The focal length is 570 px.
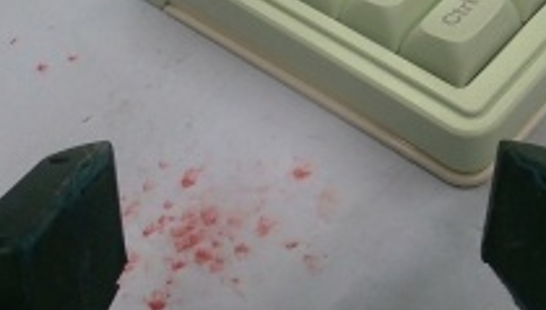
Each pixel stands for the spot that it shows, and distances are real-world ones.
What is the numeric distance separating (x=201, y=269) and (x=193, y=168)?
0.032 m

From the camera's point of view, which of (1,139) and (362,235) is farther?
(1,139)

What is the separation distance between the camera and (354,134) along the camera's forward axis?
0.154 metres

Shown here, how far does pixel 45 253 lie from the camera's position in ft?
0.253

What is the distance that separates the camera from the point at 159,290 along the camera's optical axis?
142 mm

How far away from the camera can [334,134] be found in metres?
0.155

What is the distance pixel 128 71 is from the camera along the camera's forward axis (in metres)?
0.192

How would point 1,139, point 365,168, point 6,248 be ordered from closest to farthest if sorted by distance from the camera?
point 6,248 < point 365,168 < point 1,139

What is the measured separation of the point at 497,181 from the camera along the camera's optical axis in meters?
0.101

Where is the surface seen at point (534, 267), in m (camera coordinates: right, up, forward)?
(0.043, -0.019, 0.092)

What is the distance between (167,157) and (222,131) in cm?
1.8

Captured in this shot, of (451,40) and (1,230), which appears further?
(451,40)

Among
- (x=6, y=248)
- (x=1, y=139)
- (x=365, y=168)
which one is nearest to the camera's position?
(x=6, y=248)

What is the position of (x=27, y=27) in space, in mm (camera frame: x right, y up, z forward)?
(-93, 48, 221)

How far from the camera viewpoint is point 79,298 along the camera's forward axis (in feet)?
0.283

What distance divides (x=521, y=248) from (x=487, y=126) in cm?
3.5

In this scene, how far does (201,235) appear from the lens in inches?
5.83

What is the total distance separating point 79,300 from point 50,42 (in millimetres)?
149

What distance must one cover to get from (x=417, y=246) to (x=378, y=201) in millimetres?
15

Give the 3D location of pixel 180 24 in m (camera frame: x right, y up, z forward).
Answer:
(-0.031, 0.044, 0.198)

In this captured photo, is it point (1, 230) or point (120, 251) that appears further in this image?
point (120, 251)

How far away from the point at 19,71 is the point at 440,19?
15.0 centimetres

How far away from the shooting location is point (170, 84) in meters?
0.183
